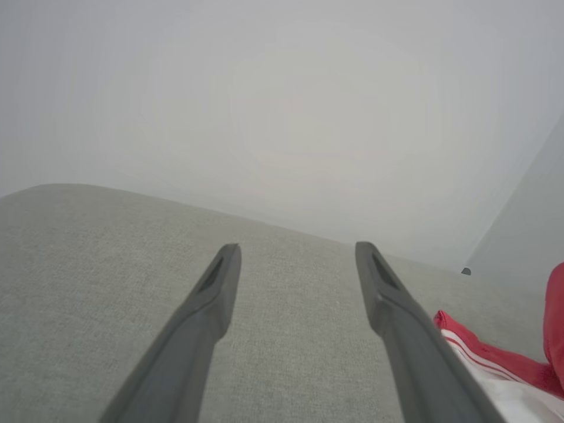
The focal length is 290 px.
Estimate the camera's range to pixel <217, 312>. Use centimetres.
8.5 cm
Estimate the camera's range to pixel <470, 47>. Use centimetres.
51.1 cm
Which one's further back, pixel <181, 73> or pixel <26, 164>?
Pixel <26, 164>
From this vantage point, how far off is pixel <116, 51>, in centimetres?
54.1 cm
